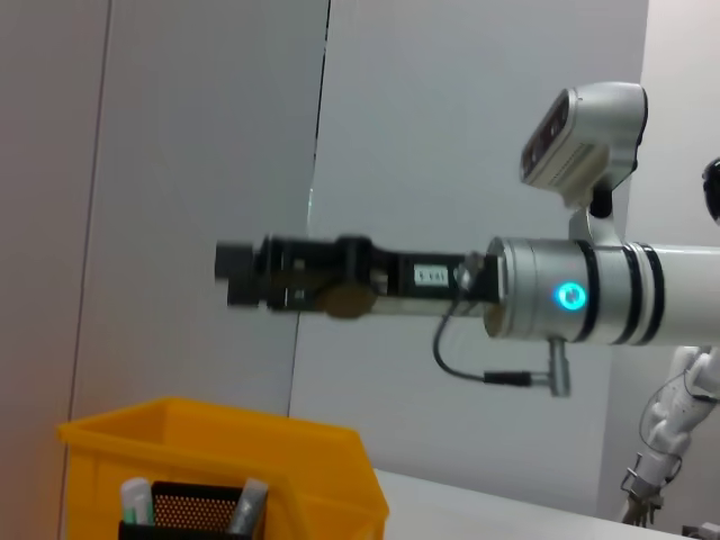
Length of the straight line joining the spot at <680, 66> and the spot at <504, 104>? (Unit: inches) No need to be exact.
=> 73
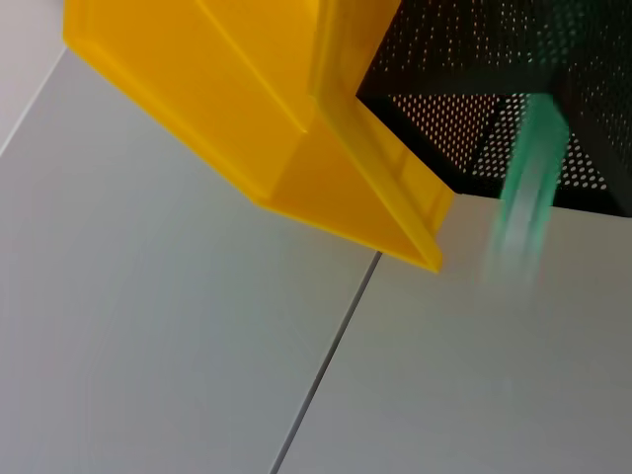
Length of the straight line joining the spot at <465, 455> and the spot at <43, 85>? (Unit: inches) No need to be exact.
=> 21
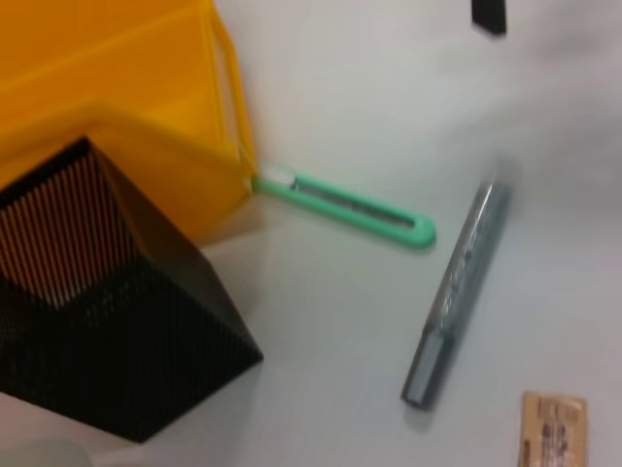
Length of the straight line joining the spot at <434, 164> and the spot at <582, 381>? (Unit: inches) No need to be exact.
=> 5
